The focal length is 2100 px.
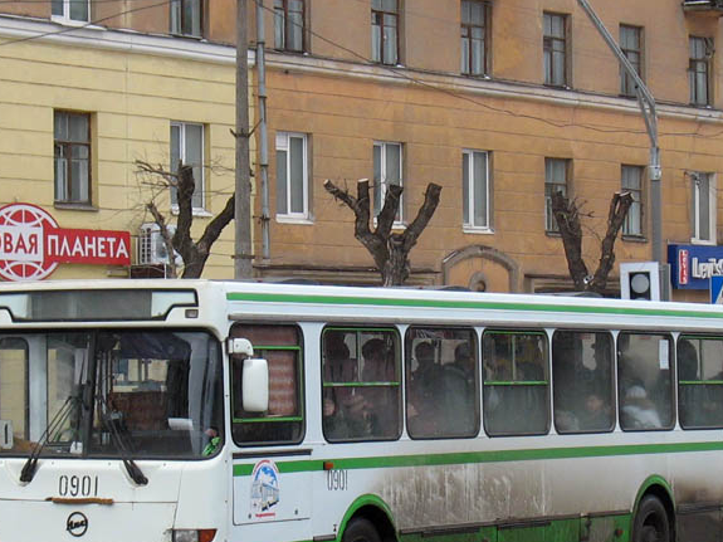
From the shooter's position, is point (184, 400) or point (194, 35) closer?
point (184, 400)

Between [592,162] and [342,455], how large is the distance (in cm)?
3124

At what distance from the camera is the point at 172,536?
1442 cm

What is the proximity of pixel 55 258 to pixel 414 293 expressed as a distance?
19.2 m

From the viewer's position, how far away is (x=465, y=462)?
1712 cm

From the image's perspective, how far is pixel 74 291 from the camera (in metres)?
15.1

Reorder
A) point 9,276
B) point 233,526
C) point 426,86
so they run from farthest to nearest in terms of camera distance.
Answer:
1. point 426,86
2. point 9,276
3. point 233,526

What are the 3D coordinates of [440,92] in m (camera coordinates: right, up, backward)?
(1.59, 3.58, -42.37)

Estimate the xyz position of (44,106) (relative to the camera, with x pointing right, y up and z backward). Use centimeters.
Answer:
(-533, 277, -3533)

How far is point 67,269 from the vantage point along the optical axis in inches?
1401

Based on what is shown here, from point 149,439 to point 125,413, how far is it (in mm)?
268

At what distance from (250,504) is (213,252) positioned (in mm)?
22966

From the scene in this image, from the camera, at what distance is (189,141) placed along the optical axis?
37896 mm

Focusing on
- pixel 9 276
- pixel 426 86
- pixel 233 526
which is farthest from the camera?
pixel 426 86

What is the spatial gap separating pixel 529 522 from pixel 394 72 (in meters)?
24.1

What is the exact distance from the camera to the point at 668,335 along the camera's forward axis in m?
20.0

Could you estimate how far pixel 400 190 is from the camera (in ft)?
120

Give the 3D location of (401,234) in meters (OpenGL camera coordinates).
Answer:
(0.70, 0.63, -36.67)

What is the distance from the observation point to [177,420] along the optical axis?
14.7m

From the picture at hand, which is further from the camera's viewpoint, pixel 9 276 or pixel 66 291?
pixel 9 276

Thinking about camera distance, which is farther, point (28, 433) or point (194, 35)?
point (194, 35)

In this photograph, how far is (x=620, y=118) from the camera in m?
47.1

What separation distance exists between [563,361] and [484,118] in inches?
997
